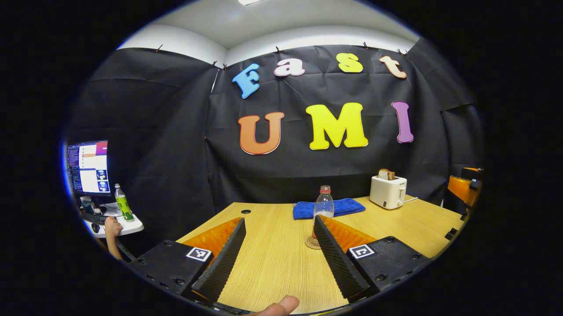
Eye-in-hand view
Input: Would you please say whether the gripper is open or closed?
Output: The gripper is open.
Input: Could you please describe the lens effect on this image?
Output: Strong fisheye distortion with black corners.
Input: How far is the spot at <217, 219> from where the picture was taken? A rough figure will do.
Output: Looks like 20 inches.
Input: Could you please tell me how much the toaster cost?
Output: The photo can't show its price.
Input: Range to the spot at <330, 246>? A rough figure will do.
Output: About 3 inches from the camera.
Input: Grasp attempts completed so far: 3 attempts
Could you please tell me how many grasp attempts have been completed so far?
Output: 3 attempts
